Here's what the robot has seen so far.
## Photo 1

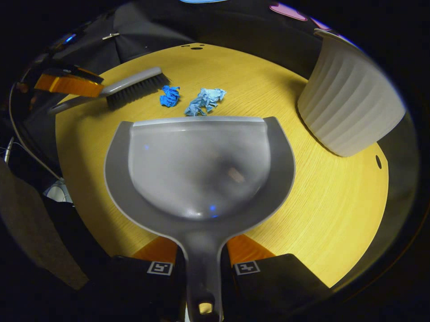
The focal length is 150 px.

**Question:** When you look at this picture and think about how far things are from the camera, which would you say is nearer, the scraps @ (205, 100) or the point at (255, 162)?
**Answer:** the point at (255, 162)

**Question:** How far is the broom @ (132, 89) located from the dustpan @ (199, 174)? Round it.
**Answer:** about 10in

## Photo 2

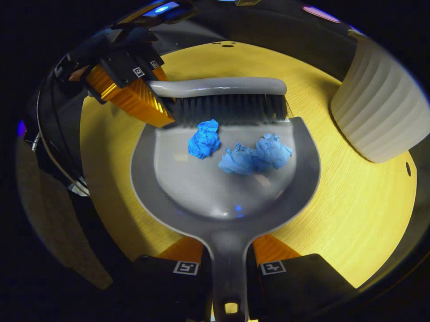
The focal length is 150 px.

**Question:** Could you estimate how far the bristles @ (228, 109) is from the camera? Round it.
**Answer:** about 6in

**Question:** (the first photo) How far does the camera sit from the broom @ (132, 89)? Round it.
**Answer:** about 9in

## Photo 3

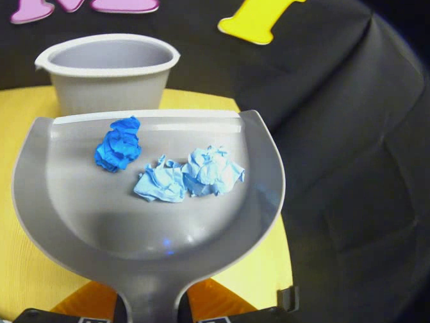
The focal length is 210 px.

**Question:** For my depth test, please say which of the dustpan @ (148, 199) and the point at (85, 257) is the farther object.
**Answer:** the dustpan @ (148, 199)

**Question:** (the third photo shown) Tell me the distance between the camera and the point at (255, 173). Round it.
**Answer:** about 7in

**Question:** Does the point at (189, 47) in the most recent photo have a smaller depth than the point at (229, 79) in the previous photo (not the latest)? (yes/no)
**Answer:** no

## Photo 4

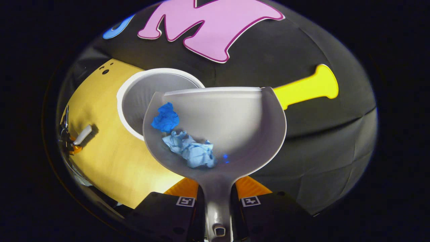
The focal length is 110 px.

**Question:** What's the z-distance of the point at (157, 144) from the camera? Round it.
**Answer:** about 5in

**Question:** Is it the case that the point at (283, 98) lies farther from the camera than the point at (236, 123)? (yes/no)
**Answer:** yes

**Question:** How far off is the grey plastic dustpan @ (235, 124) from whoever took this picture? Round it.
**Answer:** about 7in

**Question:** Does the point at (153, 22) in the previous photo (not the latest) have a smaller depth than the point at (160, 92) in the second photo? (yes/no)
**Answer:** no

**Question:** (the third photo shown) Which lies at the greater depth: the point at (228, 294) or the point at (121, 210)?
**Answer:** the point at (121, 210)

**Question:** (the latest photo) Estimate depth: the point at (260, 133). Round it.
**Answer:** about 7in

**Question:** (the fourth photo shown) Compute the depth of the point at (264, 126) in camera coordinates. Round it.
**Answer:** about 7in

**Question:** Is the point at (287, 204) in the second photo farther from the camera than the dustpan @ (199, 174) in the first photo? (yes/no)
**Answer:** no

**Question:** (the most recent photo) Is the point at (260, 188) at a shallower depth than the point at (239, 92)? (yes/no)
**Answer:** yes

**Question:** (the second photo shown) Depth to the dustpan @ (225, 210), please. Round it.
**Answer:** about 6in

